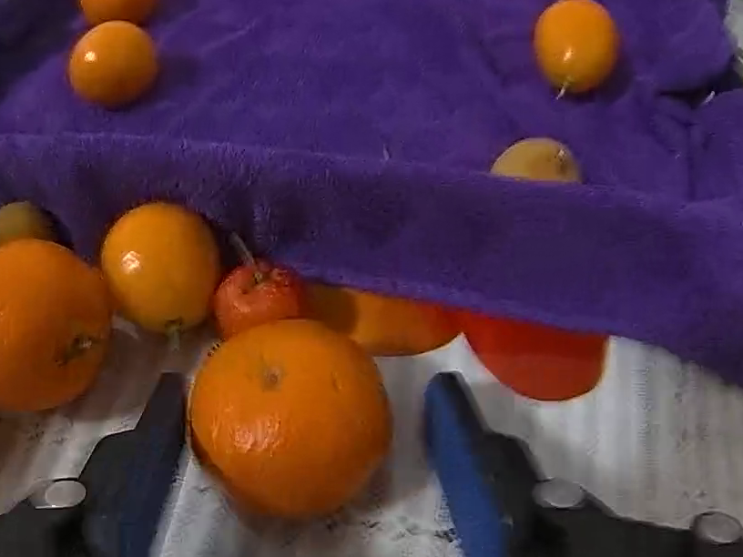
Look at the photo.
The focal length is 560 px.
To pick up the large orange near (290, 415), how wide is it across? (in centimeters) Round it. 4 cm
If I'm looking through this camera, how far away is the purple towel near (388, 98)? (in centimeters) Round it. 19 cm
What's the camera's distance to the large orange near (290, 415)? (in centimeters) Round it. 10 cm
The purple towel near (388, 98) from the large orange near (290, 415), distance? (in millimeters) 127 mm
